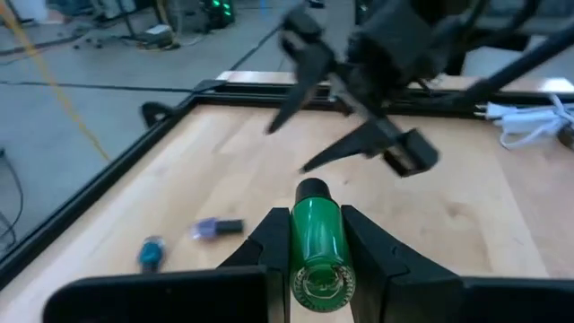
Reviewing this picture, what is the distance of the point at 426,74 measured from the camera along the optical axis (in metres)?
0.203

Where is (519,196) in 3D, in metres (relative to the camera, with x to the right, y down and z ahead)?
(0.275, 0.039, 0.343)

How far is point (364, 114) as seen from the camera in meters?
0.249

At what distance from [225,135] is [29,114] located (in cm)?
330.5

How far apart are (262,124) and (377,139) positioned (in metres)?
0.323

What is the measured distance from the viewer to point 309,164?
0.246m

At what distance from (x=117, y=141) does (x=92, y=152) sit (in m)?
0.187

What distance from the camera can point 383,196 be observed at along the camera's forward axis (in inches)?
14.30

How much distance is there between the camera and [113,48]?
4347 millimetres

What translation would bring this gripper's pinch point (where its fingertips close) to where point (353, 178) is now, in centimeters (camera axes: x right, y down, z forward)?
(7.7, 0.1, 28.5)

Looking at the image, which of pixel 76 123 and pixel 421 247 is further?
pixel 76 123

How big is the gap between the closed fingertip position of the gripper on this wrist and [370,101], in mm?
165

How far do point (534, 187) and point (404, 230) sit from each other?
0.590 ft

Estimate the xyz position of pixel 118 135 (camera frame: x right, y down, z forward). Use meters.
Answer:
(-1.355, -0.234, 2.293)

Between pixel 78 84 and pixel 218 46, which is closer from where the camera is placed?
pixel 78 84

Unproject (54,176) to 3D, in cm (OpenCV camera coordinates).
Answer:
(-157.9, 7.9, 193.0)

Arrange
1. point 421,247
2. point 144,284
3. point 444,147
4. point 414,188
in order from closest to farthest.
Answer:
1. point 144,284
2. point 421,247
3. point 414,188
4. point 444,147

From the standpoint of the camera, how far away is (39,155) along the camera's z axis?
2152mm

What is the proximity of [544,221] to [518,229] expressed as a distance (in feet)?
0.111

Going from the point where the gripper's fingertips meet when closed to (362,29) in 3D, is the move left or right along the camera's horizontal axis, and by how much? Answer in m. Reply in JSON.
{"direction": "right", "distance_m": 0.043}

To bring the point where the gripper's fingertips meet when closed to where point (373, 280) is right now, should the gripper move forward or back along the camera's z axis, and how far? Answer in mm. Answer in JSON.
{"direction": "back", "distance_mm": 44}

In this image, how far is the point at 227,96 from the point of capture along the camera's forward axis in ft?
1.949

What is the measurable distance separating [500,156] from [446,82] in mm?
233

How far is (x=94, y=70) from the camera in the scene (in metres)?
3.609

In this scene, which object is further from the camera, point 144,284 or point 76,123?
point 76,123

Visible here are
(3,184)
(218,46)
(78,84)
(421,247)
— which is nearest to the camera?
(421,247)

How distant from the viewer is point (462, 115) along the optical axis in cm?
47.6
